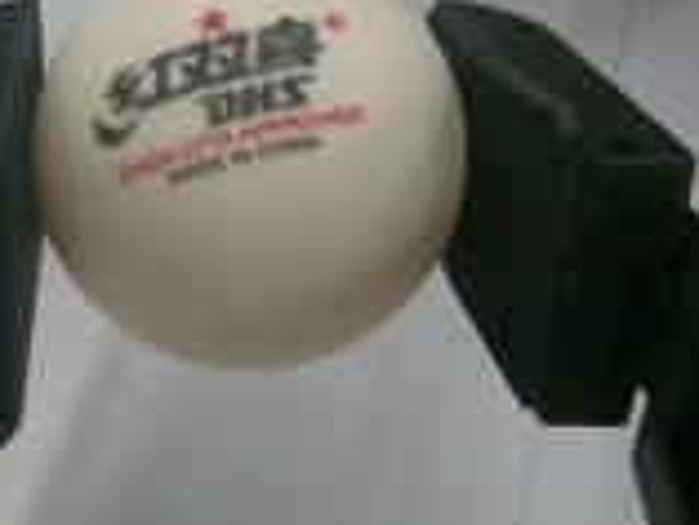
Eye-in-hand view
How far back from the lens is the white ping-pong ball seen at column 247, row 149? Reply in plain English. Maybe 0.070 m.
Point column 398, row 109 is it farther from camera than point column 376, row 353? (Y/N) N
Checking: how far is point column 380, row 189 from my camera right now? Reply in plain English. Depth: 0.075 m.
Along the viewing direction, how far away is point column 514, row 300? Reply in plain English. Around 0.089 m.
